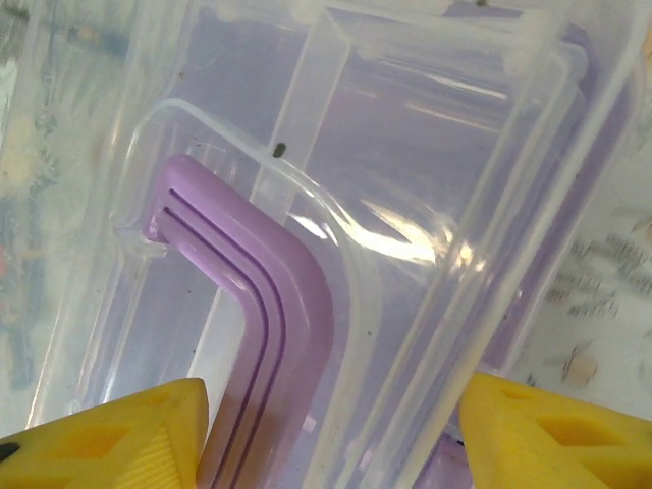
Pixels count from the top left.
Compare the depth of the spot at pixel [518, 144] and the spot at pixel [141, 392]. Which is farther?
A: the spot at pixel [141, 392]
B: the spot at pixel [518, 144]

B

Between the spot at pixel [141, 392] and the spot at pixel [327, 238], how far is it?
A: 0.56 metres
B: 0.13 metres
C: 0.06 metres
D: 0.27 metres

B

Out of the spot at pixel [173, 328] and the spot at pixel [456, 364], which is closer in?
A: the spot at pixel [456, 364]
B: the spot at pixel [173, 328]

A

